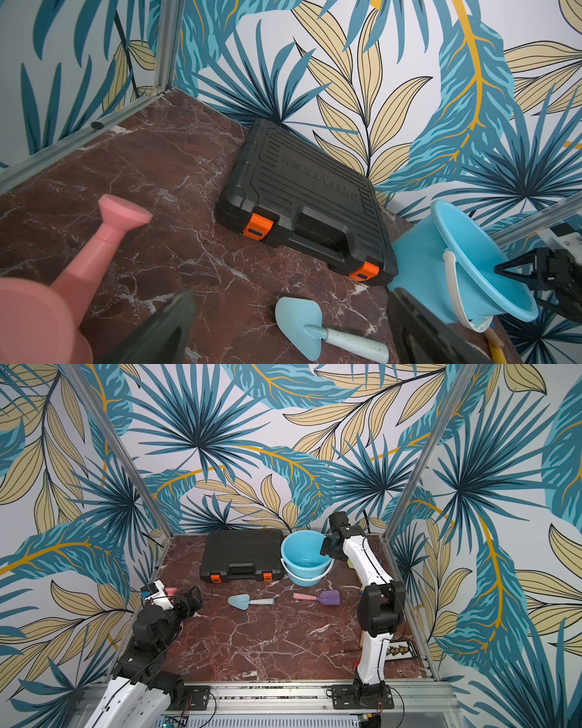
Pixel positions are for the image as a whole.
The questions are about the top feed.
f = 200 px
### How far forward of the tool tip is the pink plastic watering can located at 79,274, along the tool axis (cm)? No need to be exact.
5 centimetres

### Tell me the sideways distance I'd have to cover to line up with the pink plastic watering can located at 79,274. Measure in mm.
171 millimetres to the left

